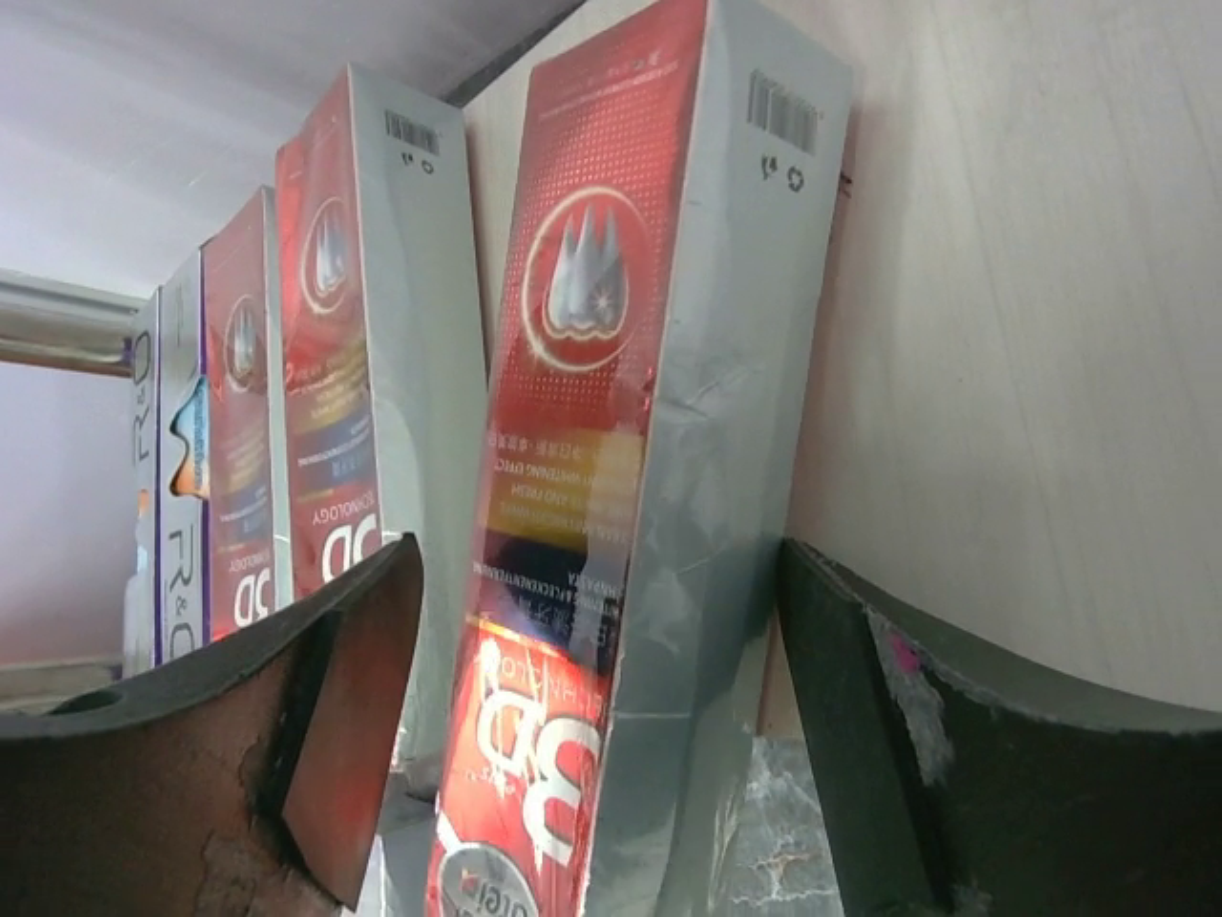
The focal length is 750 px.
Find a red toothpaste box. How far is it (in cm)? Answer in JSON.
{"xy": [684, 132], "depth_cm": 12.1}
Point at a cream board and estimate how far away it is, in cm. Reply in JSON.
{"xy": [1012, 447], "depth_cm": 12.9}
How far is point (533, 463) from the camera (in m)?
0.14
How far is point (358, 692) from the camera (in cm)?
11.3
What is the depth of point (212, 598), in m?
0.27
